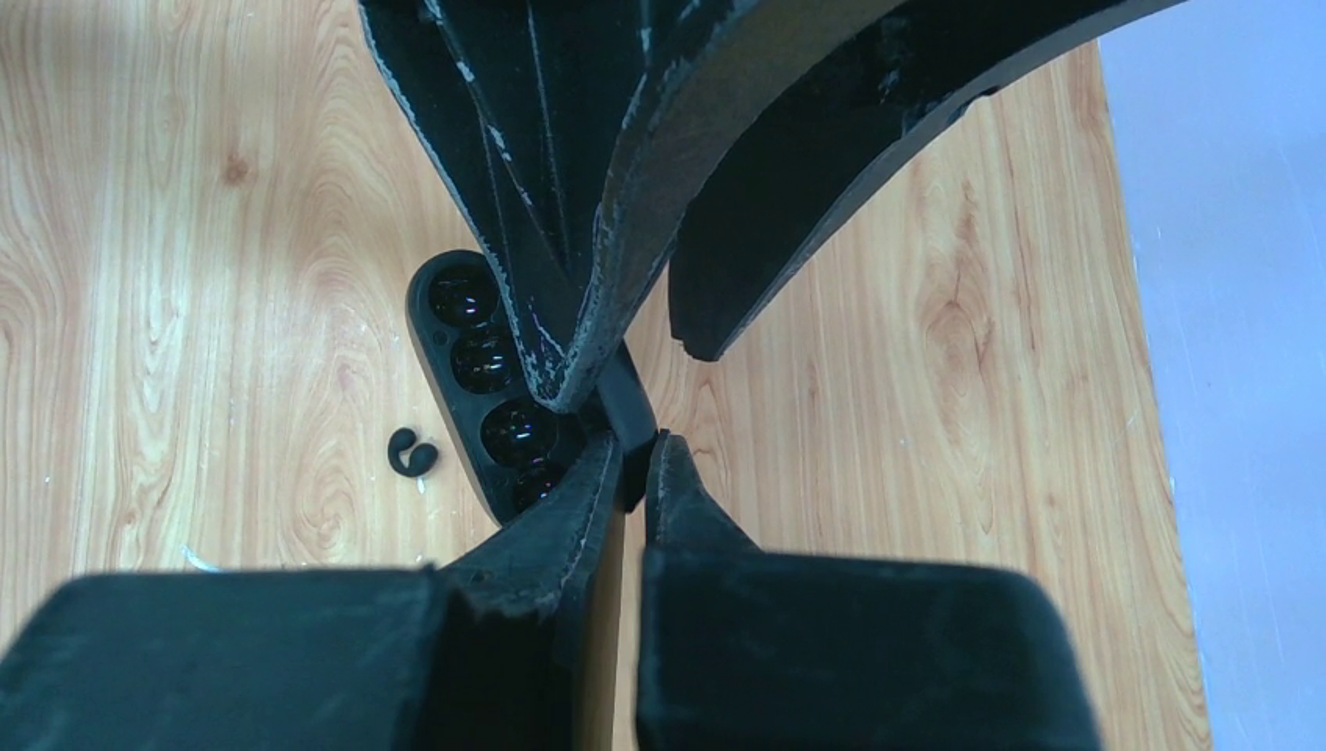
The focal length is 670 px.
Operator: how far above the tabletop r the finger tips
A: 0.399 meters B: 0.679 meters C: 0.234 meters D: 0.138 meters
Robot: C
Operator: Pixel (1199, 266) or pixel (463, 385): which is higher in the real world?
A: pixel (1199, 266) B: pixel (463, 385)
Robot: B
